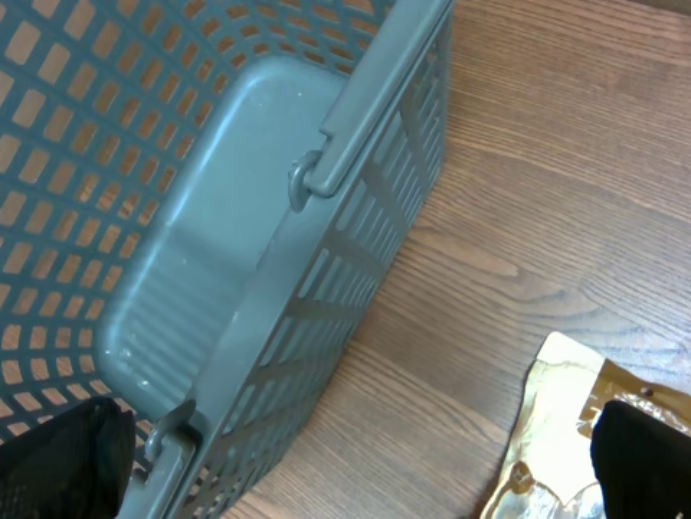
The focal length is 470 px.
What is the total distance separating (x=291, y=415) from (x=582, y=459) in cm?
20.9

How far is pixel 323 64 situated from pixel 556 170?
0.23m

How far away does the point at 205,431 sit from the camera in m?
0.15

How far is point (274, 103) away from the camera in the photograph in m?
0.47

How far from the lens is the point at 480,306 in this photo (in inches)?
15.45

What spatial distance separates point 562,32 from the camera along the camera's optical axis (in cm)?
41.2

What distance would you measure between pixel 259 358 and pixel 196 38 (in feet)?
1.11

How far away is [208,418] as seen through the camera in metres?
0.15

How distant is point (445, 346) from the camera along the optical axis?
0.40 metres

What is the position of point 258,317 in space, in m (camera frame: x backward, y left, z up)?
(-0.155, 0.029, -0.019)

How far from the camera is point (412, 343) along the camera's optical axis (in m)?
0.40

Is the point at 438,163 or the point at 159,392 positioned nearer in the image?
the point at 438,163

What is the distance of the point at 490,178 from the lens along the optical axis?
0.41 metres

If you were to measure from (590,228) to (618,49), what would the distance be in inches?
6.28

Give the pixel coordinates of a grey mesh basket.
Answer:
[104, 216]

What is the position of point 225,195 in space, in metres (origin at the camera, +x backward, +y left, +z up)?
(-0.465, 0.119, 0.063)

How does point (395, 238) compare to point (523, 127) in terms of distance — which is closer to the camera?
point (395, 238)

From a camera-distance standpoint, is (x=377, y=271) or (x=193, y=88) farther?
(x=193, y=88)
